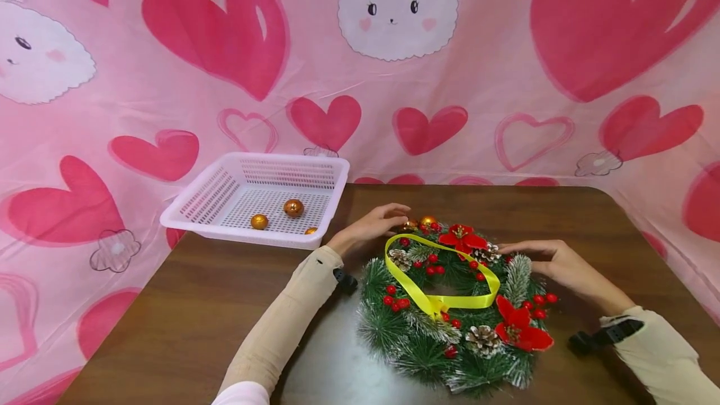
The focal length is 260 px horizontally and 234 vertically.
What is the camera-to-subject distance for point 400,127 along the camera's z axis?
548 millimetres

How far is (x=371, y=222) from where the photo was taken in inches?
18.69

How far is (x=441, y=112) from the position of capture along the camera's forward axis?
522mm

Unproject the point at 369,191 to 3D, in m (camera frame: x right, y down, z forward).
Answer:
(0.023, -0.030, 0.689)

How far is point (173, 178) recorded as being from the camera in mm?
601

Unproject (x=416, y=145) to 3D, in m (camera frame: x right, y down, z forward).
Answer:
(0.125, -0.139, 0.588)

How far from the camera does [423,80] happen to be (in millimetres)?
464

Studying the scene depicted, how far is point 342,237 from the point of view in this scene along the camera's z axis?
0.45m

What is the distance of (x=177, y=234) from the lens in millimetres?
622

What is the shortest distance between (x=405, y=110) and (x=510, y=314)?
1.396 ft

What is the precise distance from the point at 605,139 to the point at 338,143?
0.55 metres

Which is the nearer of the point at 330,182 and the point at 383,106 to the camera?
the point at 383,106

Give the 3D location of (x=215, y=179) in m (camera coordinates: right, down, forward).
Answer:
(-0.358, -0.061, 0.641)

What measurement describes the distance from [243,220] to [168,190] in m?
0.19

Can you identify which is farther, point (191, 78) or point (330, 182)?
point (330, 182)

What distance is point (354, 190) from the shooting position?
2.284 feet

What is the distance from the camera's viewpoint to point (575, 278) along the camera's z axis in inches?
15.16

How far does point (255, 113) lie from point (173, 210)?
288 mm

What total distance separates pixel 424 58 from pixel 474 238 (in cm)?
35.3

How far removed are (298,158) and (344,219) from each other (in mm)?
203

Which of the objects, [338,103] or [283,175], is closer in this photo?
[338,103]
